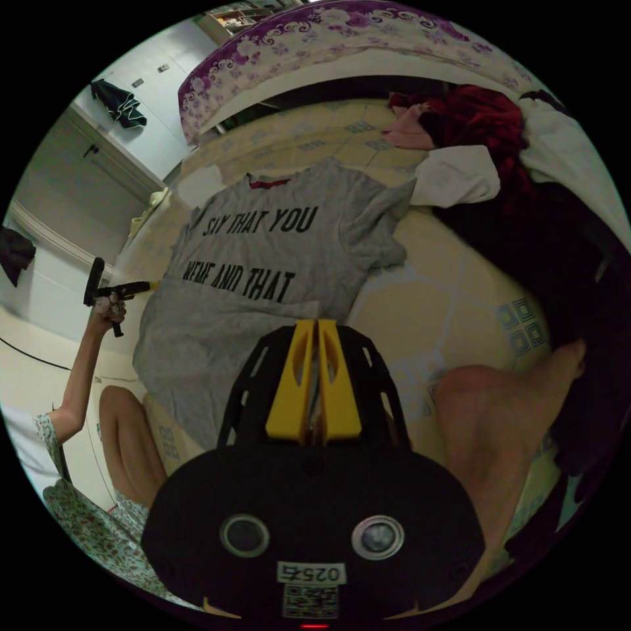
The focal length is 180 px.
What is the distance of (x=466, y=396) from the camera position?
0.13 meters

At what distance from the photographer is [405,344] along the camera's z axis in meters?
0.20

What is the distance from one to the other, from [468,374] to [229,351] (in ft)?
1.06

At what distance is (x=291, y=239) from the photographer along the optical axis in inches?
11.95

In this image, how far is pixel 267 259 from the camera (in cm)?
30.6

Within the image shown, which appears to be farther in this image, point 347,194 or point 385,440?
point 347,194

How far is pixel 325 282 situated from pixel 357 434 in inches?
8.61

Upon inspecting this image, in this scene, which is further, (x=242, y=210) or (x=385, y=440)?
(x=242, y=210)

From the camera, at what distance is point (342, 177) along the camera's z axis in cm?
31.5

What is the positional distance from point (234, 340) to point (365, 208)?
0.31 m

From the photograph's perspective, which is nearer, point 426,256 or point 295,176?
point 426,256

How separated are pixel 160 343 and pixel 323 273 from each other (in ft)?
1.34

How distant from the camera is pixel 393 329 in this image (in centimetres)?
21.3

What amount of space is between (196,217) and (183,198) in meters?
0.46

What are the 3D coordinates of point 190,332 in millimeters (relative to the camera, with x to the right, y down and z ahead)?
(-253, 20, 320)

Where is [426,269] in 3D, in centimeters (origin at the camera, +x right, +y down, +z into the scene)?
(15.1, -7.2, 21.8)

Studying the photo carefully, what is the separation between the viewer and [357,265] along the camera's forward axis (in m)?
0.24

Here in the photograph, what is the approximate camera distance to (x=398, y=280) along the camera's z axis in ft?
0.74

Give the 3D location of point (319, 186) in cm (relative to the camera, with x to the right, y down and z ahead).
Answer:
(0.7, -28.9, 32.9)

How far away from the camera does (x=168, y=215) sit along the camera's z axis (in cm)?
68.6

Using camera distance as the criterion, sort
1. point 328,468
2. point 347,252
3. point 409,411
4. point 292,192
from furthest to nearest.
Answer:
point 292,192
point 347,252
point 409,411
point 328,468

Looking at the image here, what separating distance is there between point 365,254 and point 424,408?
212 millimetres

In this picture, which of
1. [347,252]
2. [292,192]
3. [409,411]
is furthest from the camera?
[292,192]
